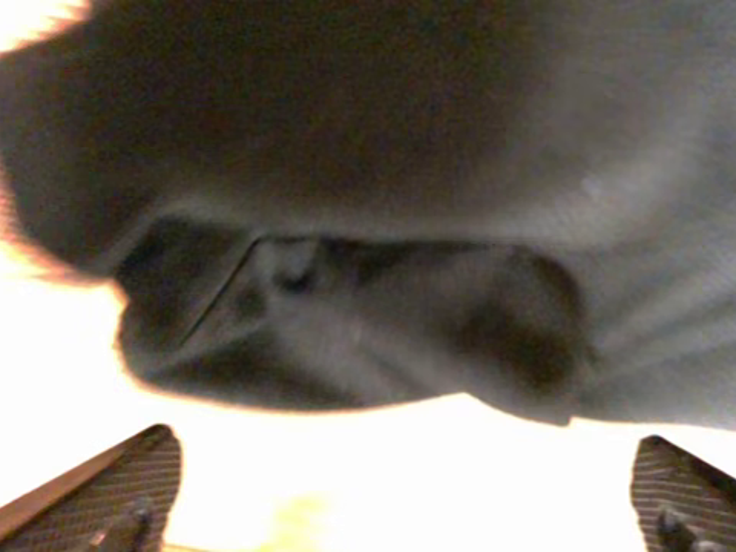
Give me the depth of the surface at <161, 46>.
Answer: Approx. 12.8 centimetres.
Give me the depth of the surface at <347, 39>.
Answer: Approx. 11.8 centimetres.
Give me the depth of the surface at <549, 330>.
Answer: Approx. 15.2 centimetres.
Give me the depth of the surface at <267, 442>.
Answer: Approx. 21.3 centimetres.
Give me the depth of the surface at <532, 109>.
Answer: Approx. 11.9 centimetres.
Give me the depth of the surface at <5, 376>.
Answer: Approx. 21.8 centimetres.
